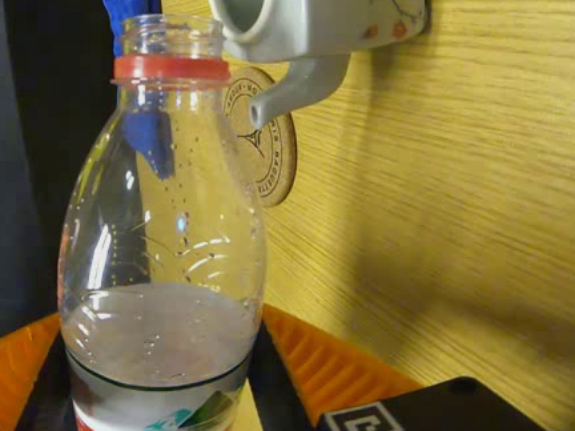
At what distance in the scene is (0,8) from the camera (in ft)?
1.42

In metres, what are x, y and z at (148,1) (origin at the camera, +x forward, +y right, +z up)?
(0.351, -0.127, 0.237)

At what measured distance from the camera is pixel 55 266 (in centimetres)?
66.7

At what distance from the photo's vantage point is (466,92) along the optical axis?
0.464 feet

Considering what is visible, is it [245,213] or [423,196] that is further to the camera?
[423,196]

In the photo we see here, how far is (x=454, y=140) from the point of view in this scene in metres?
0.15

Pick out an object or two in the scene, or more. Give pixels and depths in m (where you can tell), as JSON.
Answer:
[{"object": "coaster", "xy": [274, 149], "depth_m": 0.259}, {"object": "tilted water bottle", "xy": [161, 276]}]

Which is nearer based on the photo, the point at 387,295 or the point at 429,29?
the point at 429,29

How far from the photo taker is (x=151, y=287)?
91mm

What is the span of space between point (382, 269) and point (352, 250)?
0.02 meters

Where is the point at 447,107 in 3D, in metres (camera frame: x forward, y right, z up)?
(0.152, 0.064, 0.043)

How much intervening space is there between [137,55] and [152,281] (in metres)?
0.06

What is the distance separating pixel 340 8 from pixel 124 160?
73mm

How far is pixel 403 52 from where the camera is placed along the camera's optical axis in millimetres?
158

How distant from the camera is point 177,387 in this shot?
96 millimetres

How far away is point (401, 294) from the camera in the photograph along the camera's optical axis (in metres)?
0.20

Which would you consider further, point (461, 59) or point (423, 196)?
point (423, 196)
